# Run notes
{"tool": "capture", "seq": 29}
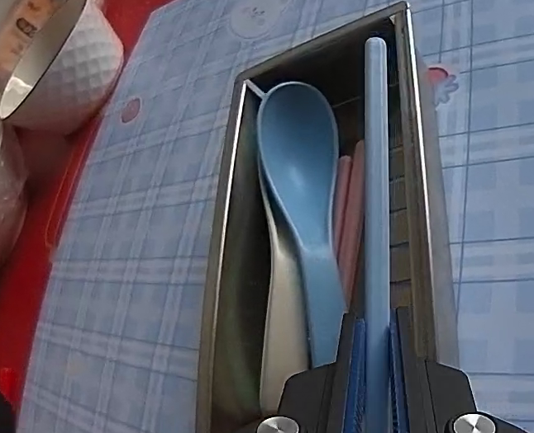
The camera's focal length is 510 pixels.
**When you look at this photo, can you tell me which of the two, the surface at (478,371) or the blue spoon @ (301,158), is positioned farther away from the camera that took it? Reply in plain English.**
Between the surface at (478,371) and the blue spoon @ (301,158), the greater distance from the camera belongs to the blue spoon @ (301,158).

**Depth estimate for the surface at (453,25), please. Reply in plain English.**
The distance from the camera to the surface at (453,25) comes out to 23.1 cm.

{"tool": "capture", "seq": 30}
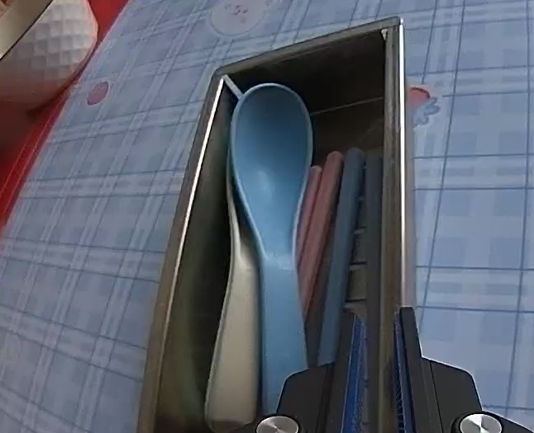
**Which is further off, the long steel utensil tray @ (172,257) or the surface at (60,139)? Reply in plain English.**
In terms of distance to the camera, between the long steel utensil tray @ (172,257) and the surface at (60,139) the larger belongs to the surface at (60,139).

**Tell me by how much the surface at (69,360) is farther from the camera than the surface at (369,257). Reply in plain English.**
How much farther the surface at (69,360) is than the surface at (369,257) from the camera: 7.0 cm.

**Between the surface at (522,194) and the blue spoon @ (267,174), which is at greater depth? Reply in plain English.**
Of the pair the surface at (522,194) and the blue spoon @ (267,174), the one farther out is the blue spoon @ (267,174).

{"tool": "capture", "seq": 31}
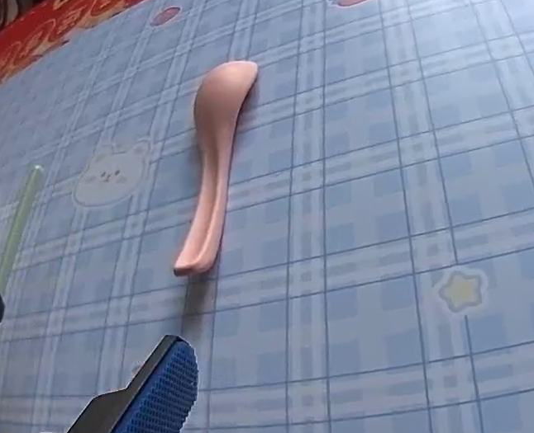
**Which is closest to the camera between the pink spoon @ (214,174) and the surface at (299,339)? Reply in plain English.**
Looking at the pink spoon @ (214,174) and the surface at (299,339), the camera sits closer to the surface at (299,339).

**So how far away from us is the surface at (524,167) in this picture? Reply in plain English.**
The surface at (524,167) has a depth from the camera of 17.8 cm.

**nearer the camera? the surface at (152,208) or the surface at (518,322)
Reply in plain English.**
Of the two, the surface at (152,208) and the surface at (518,322), the one nearest the camera is the surface at (518,322).

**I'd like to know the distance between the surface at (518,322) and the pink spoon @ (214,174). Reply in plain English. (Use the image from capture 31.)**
A string stretched from the surface at (518,322) to the pink spoon @ (214,174) would measure 15.7 cm.

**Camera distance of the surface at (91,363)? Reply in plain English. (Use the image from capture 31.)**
From the look of it, the surface at (91,363) is 23.5 cm from the camera.

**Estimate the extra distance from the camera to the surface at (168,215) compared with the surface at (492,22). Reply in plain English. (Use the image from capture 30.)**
The range offset of the surface at (168,215) beyond the surface at (492,22) is 4.9 cm.

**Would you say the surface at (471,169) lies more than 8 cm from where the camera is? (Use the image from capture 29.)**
Yep

